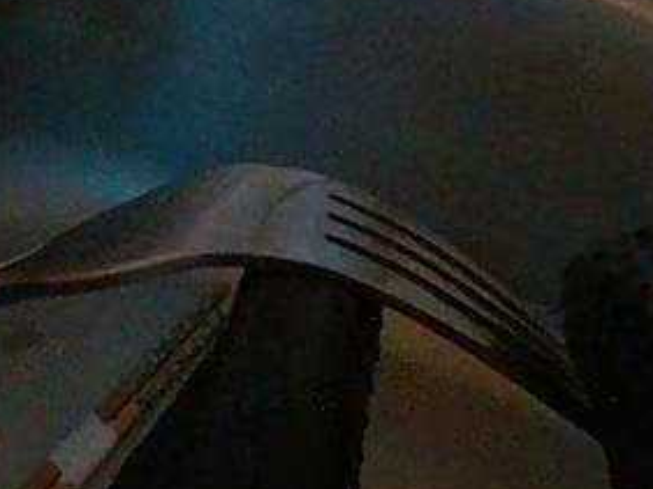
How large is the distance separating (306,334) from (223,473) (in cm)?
1.5

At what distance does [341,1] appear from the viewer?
30.8 cm

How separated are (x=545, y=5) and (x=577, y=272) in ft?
0.69

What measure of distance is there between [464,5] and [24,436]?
0.652 ft

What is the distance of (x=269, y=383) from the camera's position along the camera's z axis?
73 millimetres

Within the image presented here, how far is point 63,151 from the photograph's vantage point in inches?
13.96

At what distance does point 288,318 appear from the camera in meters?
0.08

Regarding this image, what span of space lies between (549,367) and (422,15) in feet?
0.71

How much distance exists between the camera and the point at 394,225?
0.336 ft

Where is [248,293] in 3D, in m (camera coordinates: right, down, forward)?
(-0.007, 0.004, 0.084)

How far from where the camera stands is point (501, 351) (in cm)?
10.4

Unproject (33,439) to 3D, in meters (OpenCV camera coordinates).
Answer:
(-0.093, 0.062, 0.316)

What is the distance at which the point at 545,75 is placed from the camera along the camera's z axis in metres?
0.30

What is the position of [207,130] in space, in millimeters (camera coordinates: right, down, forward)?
(-43, -42, 345)

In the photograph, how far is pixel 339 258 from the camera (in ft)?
0.30

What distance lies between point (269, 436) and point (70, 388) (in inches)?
10.93

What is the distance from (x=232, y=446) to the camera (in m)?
0.07
